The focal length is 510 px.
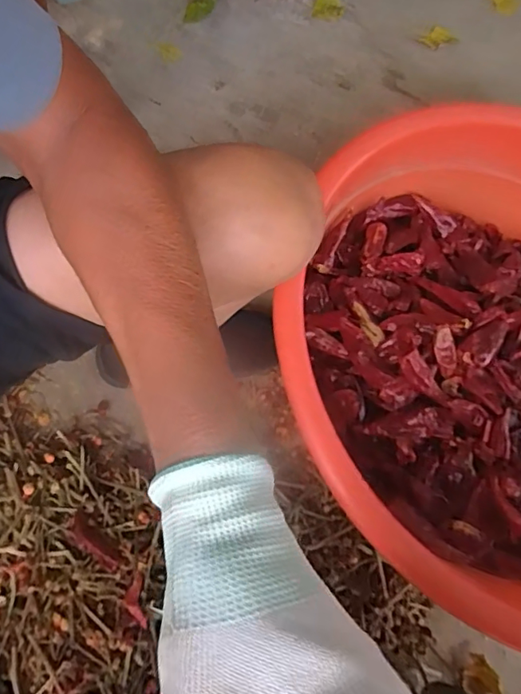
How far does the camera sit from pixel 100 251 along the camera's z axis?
23.5 centimetres

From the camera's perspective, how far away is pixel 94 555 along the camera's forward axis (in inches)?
23.54

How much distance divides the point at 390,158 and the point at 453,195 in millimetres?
170

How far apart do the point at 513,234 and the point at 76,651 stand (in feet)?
2.56

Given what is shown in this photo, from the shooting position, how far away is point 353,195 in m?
0.69

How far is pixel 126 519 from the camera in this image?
0.64m

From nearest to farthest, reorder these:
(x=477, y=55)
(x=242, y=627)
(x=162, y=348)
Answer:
(x=242, y=627) → (x=162, y=348) → (x=477, y=55)

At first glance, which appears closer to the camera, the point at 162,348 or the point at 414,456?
the point at 162,348

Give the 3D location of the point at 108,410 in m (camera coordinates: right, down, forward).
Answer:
(-0.211, 0.079, 0.704)

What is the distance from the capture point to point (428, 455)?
640mm

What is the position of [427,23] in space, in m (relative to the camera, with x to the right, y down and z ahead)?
(0.308, -0.601, 0.900)

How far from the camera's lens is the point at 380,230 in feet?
2.39

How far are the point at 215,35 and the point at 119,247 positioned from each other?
0.77 metres

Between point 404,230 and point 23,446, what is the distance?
0.59 meters

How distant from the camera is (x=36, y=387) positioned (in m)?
0.68

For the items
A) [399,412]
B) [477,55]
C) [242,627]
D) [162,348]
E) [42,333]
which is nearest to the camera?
[242,627]

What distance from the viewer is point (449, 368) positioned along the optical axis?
0.64 meters

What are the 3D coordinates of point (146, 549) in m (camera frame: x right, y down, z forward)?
(-0.137, 0.217, 0.628)

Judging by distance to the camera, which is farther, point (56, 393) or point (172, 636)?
point (56, 393)

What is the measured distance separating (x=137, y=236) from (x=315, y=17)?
2.791 ft

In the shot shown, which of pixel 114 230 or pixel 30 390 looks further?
pixel 30 390

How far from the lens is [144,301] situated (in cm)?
22.7

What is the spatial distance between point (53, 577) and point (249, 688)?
0.49 meters
